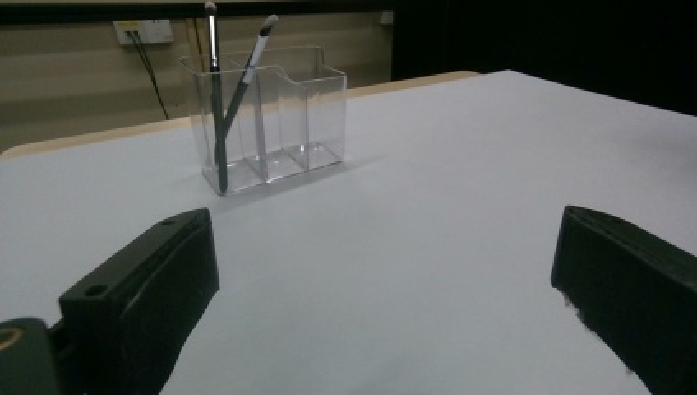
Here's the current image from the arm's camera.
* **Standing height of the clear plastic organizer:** 9.9cm
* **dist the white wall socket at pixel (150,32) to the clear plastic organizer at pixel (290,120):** 125.5cm
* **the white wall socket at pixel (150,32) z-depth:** 124.2cm
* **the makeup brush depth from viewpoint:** 29.1cm
